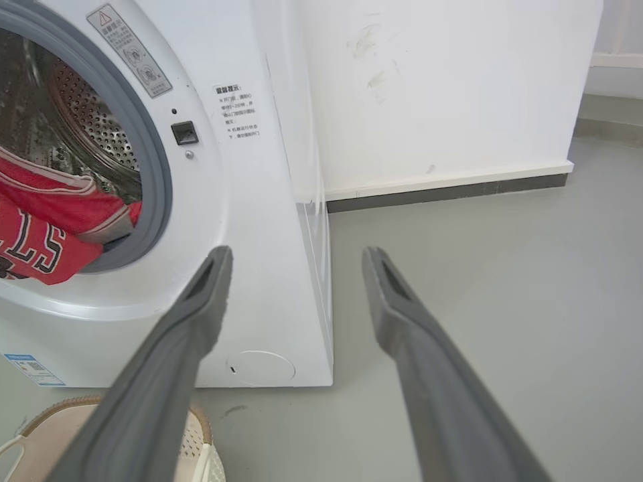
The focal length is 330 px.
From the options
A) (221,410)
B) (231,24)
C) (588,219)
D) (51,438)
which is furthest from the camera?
(588,219)

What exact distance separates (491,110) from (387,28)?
33.9cm

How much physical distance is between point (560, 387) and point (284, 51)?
2.129ft

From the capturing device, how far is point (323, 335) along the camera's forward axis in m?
0.495

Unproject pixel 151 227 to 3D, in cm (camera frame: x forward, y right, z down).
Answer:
(38.9, -21.0, -1.7)

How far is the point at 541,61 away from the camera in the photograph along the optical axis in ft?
2.624

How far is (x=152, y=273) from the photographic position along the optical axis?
441 millimetres

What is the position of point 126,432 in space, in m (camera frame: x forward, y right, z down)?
(0.052, -0.033, 0.032)

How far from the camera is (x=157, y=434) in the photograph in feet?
0.183

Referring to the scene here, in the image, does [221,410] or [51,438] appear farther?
[221,410]

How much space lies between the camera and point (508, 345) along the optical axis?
0.625 meters

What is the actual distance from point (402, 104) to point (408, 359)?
0.887 m

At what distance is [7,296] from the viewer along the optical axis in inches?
17.84

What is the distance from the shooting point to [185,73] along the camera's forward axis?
10.70 inches

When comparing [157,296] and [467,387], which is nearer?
[467,387]

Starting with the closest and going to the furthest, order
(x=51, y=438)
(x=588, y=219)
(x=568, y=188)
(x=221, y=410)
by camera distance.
(x=51, y=438) → (x=221, y=410) → (x=588, y=219) → (x=568, y=188)

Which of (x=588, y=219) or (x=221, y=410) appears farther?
(x=588, y=219)

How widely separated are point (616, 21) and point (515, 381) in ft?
4.235

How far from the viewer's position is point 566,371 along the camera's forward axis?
572 mm

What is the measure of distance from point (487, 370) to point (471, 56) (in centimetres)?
69.0

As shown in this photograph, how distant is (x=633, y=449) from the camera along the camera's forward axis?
1.539 feet

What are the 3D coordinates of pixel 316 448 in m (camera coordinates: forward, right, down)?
(0.520, -0.009, 0.327)

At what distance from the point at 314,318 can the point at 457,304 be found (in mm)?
385
